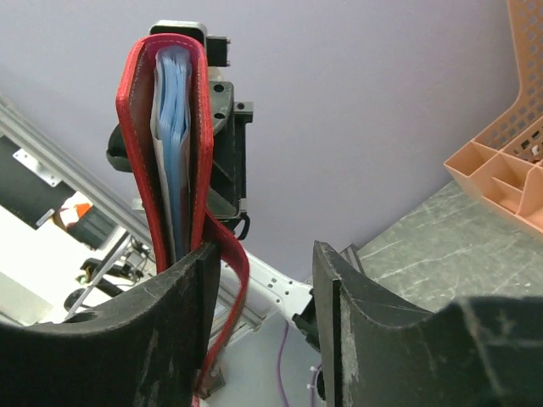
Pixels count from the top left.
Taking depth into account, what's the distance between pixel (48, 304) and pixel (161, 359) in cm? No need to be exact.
around 370 cm
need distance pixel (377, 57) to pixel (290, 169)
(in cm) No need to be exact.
around 27 cm
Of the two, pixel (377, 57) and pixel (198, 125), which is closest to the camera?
pixel (198, 125)
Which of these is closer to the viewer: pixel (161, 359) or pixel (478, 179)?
pixel (161, 359)
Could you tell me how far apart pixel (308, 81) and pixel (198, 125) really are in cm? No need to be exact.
around 62 cm
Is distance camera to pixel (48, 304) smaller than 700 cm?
yes
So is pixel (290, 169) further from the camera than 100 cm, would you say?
no
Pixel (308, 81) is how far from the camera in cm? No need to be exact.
around 70 cm
